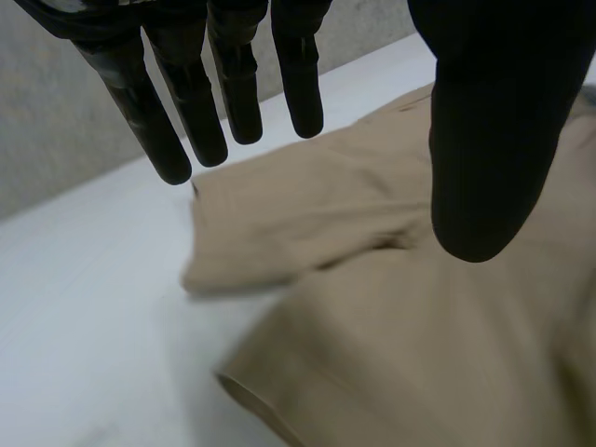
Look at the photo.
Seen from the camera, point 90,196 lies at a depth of 25.7 in.
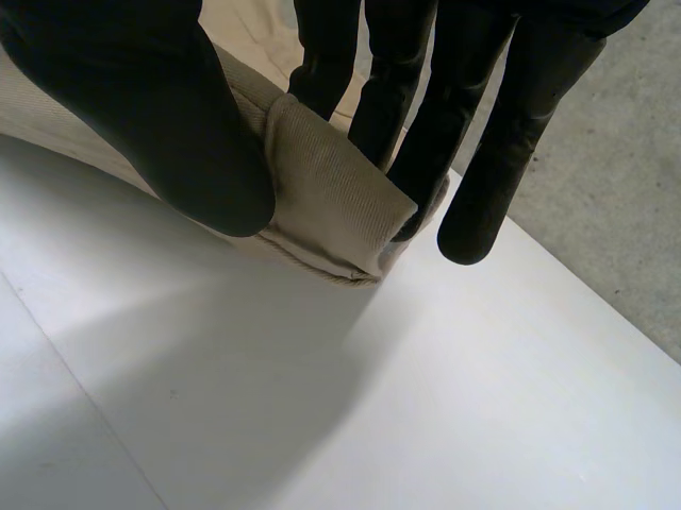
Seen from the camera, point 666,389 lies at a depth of 16.5 in.
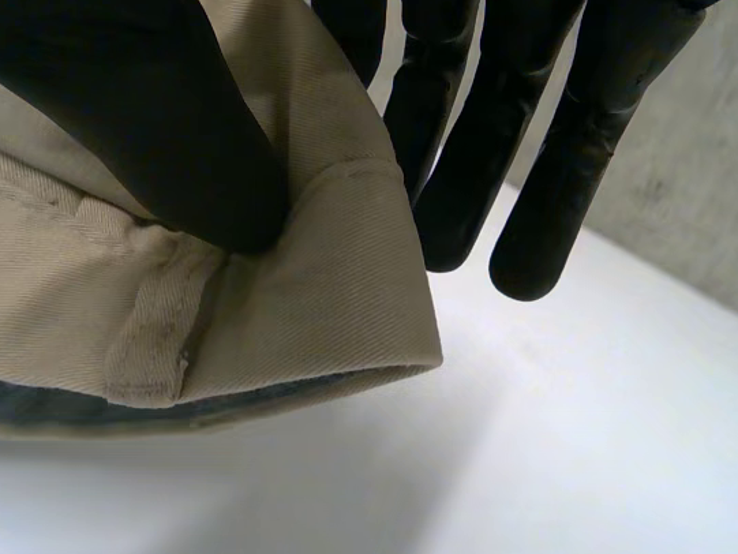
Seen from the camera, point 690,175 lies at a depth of 22.4 in.
